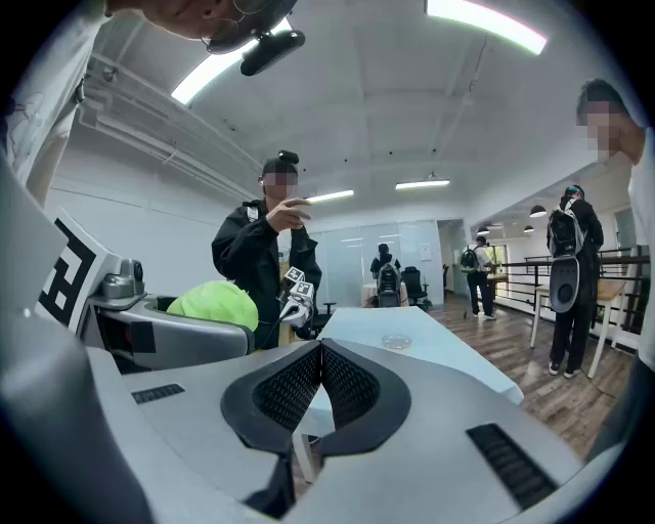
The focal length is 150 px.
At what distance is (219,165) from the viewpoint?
2.431 metres

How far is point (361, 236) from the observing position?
13.679 feet

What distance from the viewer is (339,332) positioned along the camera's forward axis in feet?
3.164

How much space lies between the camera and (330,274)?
4313 mm

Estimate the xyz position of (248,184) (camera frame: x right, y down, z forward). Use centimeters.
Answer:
(-179.4, -174.7, 310.3)

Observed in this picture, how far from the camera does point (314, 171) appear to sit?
11.626 ft

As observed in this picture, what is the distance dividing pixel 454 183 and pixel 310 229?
4.552 m

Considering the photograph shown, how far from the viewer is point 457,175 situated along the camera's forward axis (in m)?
3.225

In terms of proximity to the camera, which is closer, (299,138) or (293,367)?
(293,367)

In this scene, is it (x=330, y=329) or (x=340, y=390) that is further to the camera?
(x=330, y=329)

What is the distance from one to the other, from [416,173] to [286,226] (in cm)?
441.7

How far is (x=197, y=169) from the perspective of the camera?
171.4 cm

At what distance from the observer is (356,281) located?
4146 mm

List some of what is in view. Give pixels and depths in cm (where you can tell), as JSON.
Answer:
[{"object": "pale blue table", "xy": [431, 352], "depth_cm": 58.7}, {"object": "cabbage", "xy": [210, 304]}, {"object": "small clear glass dish", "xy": [396, 341]}, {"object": "black jacket", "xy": [269, 256]}]

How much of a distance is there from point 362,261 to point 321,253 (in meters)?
1.171

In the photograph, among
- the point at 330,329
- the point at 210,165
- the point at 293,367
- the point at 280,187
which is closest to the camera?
the point at 293,367

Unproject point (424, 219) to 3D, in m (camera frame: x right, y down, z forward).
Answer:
(2.661, -1.141, 3.756)

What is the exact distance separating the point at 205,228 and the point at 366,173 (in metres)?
3.790
